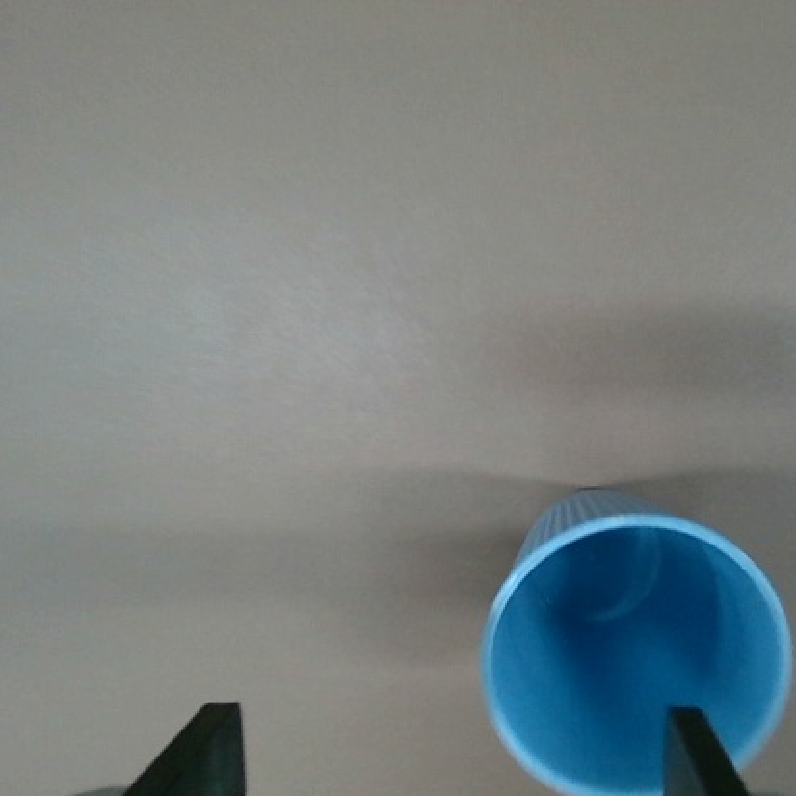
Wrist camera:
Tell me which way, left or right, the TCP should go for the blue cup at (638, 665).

Right!

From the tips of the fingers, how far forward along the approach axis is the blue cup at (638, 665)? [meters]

Still 0.090 metres.

